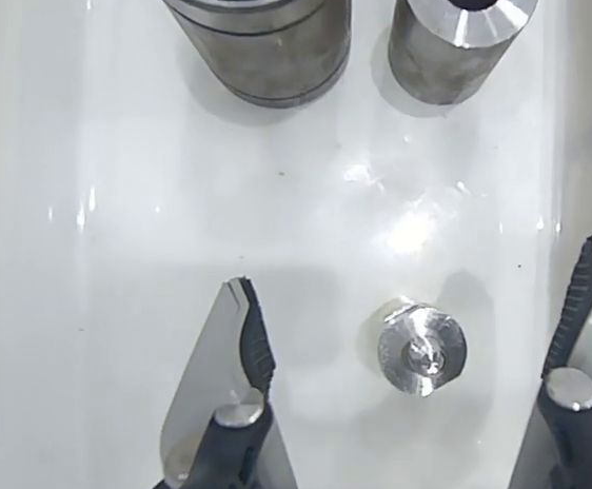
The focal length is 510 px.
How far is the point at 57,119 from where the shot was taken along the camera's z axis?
19.8cm

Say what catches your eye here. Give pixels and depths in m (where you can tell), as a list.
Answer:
- stud (421, 353)
- sleeve (465, 4): 0.142 m

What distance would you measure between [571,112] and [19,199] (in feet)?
0.648

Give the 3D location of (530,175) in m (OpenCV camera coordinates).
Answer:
(0.085, -0.027, 0.178)

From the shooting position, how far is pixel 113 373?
0.635ft

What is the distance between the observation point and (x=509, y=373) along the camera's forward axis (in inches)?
6.97

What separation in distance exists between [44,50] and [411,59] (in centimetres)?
12.6

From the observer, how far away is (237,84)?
0.571 ft

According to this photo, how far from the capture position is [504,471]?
176 millimetres

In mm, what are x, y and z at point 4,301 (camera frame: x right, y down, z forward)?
(-98, 20, 198)

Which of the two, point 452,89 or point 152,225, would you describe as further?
point 152,225

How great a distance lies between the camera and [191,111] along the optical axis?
0.193 m

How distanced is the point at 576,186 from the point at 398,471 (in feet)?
0.414

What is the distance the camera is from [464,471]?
178mm

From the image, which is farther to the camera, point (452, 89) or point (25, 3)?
point (25, 3)

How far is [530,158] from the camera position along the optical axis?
17.8cm

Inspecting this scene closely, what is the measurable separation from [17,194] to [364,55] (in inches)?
5.06
